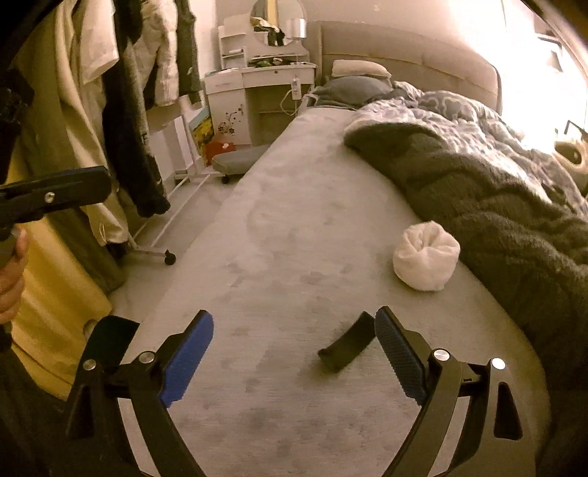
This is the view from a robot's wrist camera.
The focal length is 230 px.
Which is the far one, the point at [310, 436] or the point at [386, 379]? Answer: point at [386, 379]
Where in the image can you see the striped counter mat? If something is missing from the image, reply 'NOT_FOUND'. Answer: NOT_FOUND
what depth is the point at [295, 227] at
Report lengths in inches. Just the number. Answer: 11
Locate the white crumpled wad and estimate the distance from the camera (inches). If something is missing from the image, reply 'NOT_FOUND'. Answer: [426, 257], 7 inches
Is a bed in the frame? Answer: Yes
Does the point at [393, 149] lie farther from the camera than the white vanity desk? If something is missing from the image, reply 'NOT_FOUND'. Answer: No
